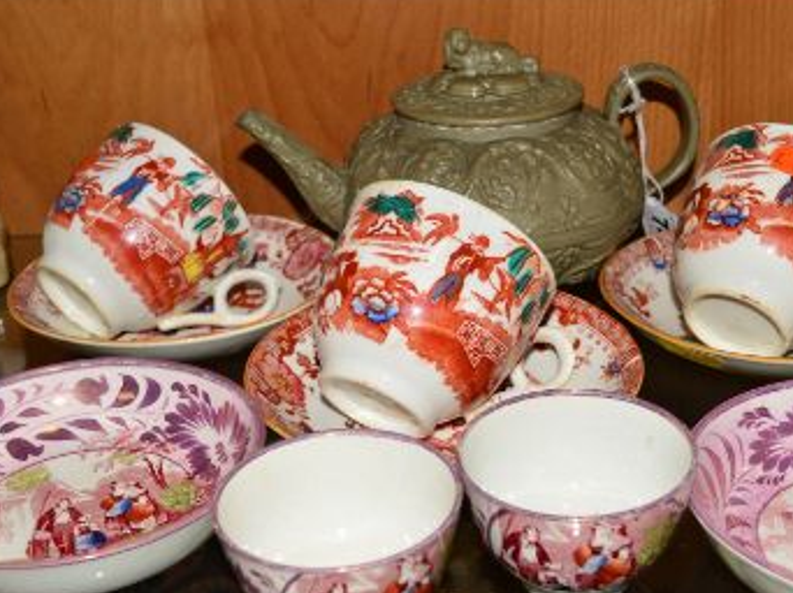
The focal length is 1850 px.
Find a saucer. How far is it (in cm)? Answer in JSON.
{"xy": [314, 413], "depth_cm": 72.5}
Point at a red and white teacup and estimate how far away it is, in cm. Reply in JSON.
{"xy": [430, 306], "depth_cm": 66.1}
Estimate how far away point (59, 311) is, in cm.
78.0
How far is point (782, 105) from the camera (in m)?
0.854
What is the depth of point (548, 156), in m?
0.738
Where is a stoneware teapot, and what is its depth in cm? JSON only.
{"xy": [504, 149], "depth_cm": 73.4}
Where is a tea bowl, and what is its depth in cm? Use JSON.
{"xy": [339, 536], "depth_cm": 66.2}
